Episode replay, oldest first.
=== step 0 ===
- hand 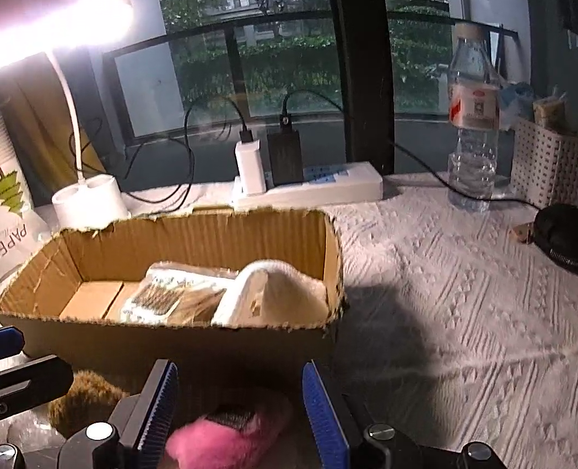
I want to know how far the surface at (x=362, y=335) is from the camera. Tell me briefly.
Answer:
236mm or so.
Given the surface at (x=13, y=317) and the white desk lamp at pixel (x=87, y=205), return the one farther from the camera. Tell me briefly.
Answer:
The white desk lamp at pixel (x=87, y=205) sits farther back.
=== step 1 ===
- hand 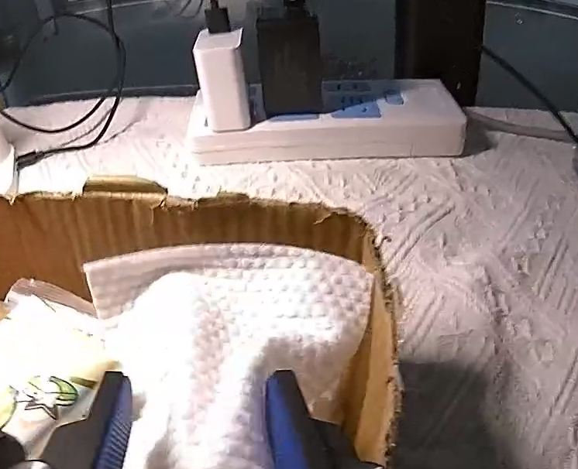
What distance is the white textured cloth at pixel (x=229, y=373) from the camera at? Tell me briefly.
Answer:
It's roughly 125mm from the lens.
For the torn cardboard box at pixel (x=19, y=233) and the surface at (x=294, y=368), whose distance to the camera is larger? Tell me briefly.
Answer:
The farther one is the torn cardboard box at pixel (x=19, y=233).
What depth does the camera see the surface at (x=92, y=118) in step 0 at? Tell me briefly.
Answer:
The depth is 495mm.
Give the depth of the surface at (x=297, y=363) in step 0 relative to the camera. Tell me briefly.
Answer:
Somewhere near 180mm.
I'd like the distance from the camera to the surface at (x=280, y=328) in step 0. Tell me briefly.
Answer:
Roughly 159mm from the viewpoint.
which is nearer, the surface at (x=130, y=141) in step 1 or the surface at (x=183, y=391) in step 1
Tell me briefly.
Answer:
Looks like the surface at (x=183, y=391) in step 1.
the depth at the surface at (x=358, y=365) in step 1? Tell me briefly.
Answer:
Close to 146mm.
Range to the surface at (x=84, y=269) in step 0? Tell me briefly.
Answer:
That's 304mm.
